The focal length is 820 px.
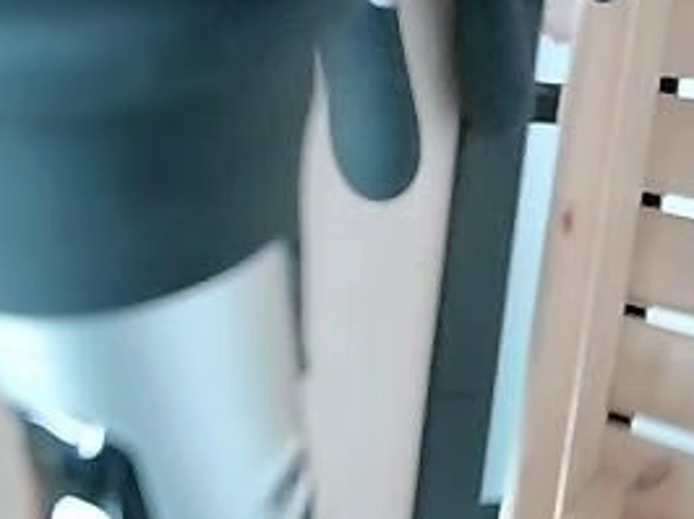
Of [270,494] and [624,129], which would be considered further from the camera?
[624,129]

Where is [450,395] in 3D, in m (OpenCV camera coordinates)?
(0.021, 0.026, 0.164)

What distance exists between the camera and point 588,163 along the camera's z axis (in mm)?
373

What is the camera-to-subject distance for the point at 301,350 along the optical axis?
0.073 metres

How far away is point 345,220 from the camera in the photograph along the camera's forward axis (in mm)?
142

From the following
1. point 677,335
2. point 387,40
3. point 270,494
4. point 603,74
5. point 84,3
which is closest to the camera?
point 84,3

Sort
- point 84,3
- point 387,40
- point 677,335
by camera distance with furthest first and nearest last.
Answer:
point 677,335, point 387,40, point 84,3

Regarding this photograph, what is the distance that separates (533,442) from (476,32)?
280mm

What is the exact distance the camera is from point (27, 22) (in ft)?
0.160

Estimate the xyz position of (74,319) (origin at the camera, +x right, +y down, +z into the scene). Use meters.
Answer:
(-0.018, 0.004, 0.060)

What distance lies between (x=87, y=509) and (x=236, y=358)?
0.64 inches

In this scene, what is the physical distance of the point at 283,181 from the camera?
0.203 ft

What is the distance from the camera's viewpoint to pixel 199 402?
65 mm

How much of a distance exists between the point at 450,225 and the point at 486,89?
2.7 cm

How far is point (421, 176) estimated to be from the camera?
14.8 cm

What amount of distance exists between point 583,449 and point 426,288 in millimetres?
314

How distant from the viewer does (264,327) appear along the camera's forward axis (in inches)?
2.61

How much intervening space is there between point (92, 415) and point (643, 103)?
0.412 m

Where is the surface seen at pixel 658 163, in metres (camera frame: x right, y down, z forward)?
(0.174, -0.053, 0.438)

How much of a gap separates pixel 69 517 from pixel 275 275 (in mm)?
24

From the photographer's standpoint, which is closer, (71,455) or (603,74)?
(71,455)

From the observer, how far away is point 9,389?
6.6cm
